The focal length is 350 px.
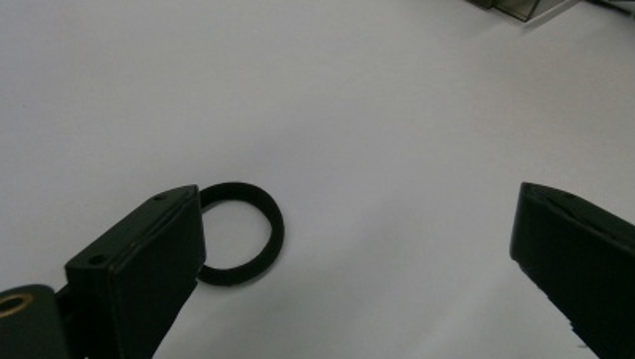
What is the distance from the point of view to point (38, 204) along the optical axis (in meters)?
0.15

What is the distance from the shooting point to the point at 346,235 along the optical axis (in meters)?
0.15

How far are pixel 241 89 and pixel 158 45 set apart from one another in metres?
0.07

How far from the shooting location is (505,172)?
179 mm

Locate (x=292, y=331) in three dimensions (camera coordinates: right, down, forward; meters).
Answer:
(-0.009, 0.056, 0.127)

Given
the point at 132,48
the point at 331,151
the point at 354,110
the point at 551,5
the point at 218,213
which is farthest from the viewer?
the point at 551,5

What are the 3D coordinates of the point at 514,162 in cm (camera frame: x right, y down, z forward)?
(10.6, -0.9, 18.3)

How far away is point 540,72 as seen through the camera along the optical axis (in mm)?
236

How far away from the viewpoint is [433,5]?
284 mm

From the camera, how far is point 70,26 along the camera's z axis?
0.24 m

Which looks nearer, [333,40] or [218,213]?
[218,213]

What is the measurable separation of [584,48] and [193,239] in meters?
0.31

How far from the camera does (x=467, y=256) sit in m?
0.15

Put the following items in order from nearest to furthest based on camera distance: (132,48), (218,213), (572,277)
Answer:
(572,277) < (218,213) < (132,48)

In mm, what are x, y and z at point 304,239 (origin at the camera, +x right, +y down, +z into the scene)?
(-5, 26, 149)

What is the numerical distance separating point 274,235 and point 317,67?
125mm

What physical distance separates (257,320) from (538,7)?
337 mm

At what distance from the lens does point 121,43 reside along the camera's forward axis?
22.7cm

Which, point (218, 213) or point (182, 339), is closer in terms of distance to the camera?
point (182, 339)

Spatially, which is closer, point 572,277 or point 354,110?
point 572,277

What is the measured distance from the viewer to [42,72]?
0.20 m

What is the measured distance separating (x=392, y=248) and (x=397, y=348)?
0.131 feet
